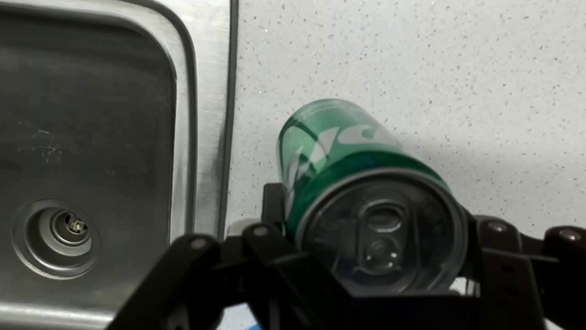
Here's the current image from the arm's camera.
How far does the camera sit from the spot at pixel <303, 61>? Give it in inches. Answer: About 12.8 inches
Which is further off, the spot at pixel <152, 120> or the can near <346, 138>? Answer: The spot at pixel <152, 120>
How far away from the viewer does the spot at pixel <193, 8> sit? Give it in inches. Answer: About 11.9 inches
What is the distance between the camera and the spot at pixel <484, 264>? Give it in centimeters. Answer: About 10.1 centimeters
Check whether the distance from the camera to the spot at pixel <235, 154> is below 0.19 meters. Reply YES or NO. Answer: NO
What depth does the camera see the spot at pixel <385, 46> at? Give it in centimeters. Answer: About 32.7 centimeters
